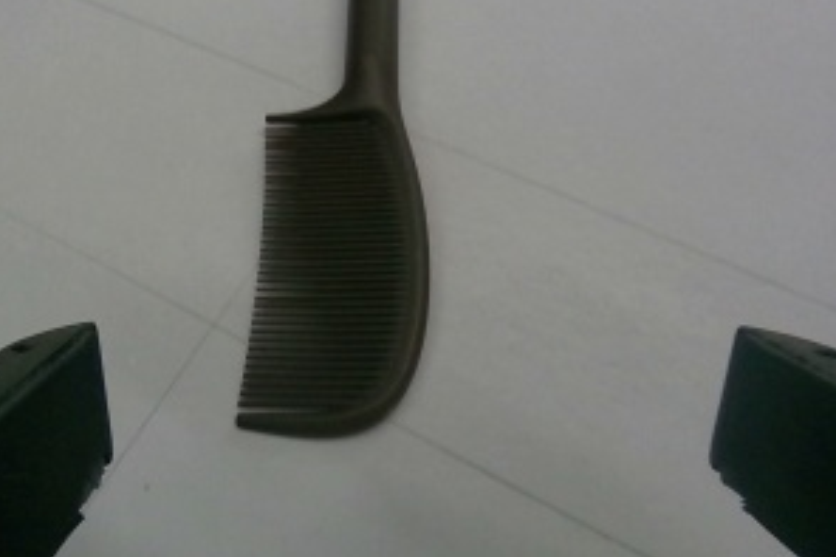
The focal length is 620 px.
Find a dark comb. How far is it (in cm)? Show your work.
Position in the image: (340, 270)
Opposite edges: (264, 197), (424, 214)
Apparent span = √((424 - 264)² + (214 - 197)²) = 161 px
Actual span ≈ 5.2 cm
Distance = focal length × actual span / apparent span = 620 × 5.2 / 161 = 20.0 cm
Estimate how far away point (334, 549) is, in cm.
15.9
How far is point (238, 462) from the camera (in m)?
0.169
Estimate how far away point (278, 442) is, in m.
0.170
